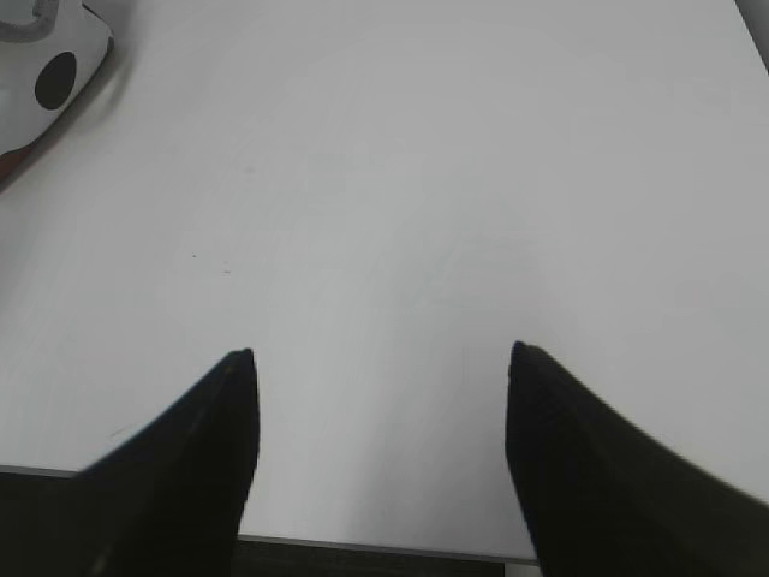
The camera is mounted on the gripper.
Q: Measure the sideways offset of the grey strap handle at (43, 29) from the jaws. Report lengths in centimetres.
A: left: 23.1 cm
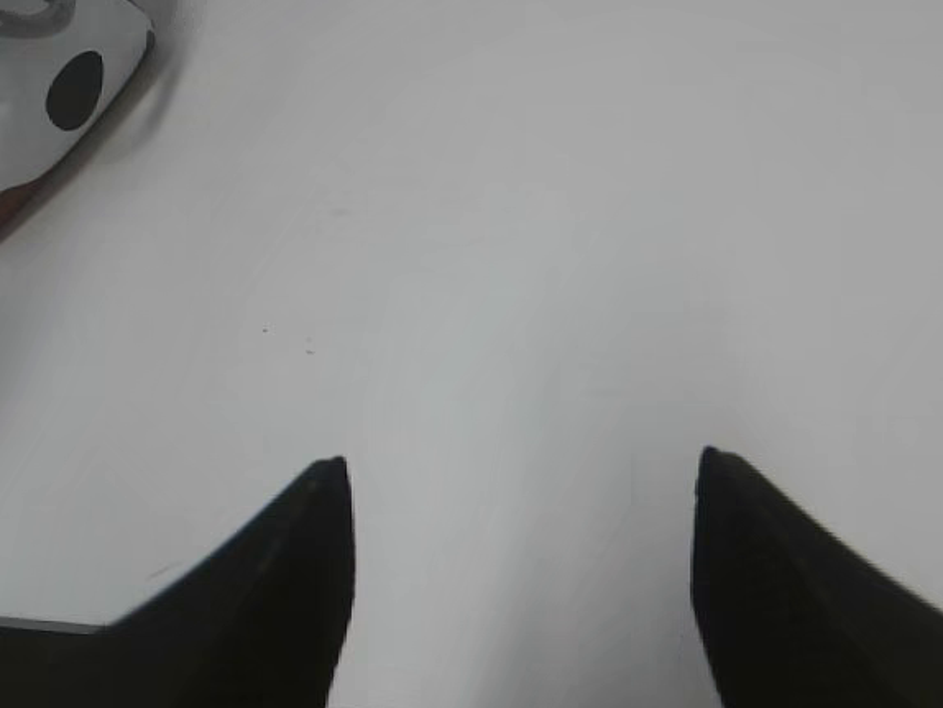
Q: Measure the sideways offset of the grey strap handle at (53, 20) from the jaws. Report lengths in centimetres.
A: left: 23.2 cm
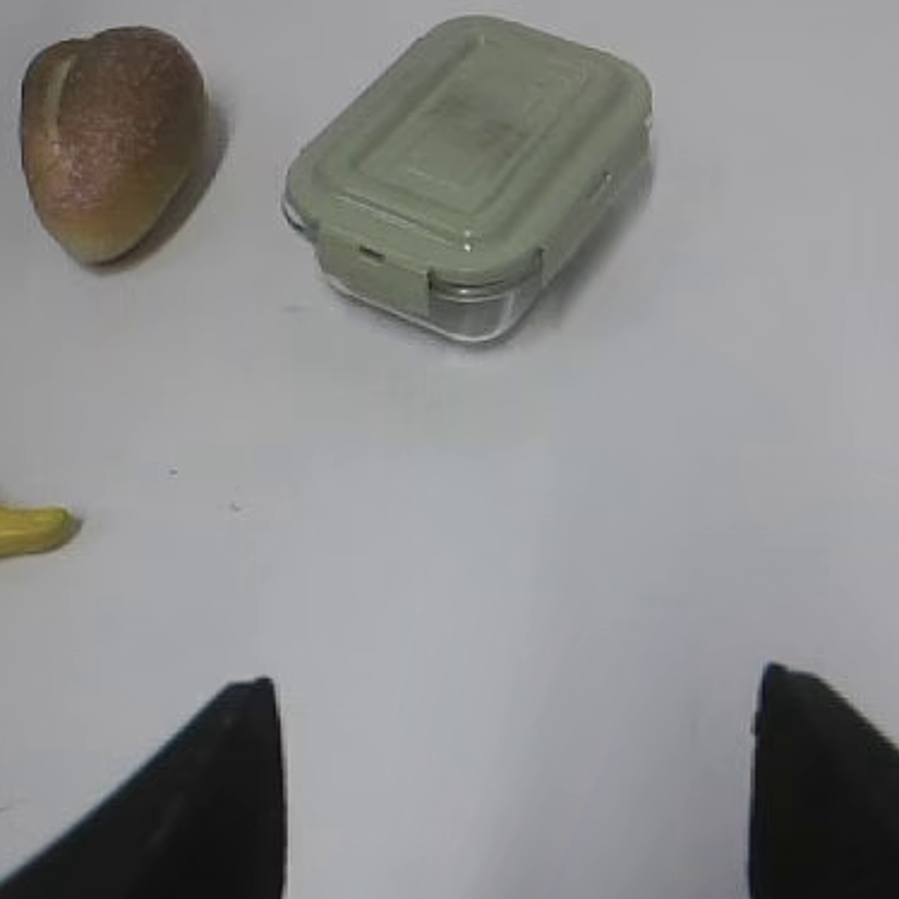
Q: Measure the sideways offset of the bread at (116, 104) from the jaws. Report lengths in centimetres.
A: left: 14.6 cm
